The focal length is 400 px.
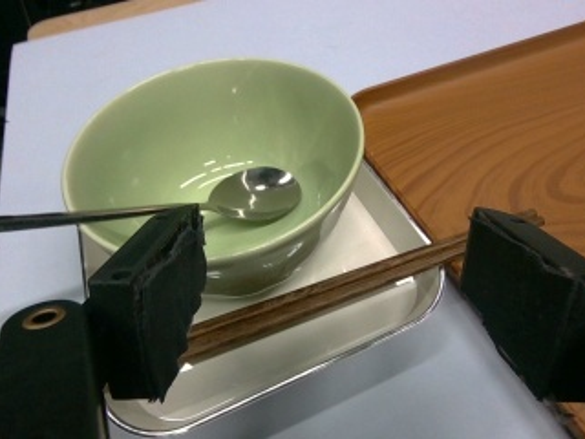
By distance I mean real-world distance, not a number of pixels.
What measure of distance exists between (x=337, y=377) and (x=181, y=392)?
0.211ft

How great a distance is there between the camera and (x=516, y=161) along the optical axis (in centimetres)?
22.6

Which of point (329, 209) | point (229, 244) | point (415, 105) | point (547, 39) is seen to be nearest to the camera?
point (329, 209)

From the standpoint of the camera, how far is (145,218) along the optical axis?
0.627 ft

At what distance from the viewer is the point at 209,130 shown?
21.2cm

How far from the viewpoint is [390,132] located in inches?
9.83

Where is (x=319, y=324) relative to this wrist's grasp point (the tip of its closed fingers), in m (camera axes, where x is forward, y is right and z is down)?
(0.064, 0.001, 0.039)

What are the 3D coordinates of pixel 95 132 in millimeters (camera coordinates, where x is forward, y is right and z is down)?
(173, -86, -38)

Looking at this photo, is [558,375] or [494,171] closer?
[558,375]

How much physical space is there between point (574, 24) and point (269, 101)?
262 mm

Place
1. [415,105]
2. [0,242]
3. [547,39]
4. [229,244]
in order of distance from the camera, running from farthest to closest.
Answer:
[547,39]
[415,105]
[0,242]
[229,244]

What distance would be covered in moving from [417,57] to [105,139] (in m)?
0.242

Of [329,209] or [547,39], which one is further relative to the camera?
[547,39]

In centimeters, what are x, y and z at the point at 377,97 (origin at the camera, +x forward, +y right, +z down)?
(26.7, 5.8, -8.2)

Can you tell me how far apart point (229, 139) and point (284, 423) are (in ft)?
0.464

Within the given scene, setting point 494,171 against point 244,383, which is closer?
point 244,383

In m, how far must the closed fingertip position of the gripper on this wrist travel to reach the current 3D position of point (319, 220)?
0.020

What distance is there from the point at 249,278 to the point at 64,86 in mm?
273

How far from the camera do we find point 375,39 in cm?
33.0

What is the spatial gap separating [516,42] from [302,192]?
0.705ft

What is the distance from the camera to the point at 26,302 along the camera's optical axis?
0.647ft

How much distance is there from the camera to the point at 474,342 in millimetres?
169

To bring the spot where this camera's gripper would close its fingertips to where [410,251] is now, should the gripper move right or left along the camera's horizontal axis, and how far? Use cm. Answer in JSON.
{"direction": "right", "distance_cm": 4.0}

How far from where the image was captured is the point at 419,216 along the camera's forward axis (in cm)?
20.7

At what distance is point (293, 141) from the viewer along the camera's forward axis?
8.34 inches

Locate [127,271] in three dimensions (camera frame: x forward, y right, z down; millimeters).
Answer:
(68, -28, 9)

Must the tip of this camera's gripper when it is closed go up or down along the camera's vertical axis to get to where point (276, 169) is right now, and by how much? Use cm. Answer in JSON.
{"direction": "up", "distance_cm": 3.5}
